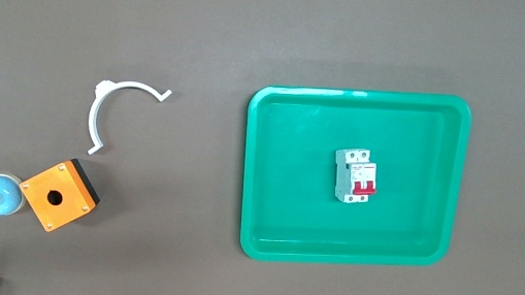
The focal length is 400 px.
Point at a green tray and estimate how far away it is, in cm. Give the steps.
Pixel: (415, 134)
Edge pixels: (244, 172), (460, 182)
Size in the image = √((460 − 244)² + (182 − 172)²) = 216 px
Physical size ≈ 32.8 cm
Depth = focal length × physical size ÷ size in the image = 400 × 32.8 ÷ 216 = 60.7 cm
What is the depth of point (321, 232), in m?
0.643
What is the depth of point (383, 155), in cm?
61.9
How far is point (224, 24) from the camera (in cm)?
57.1
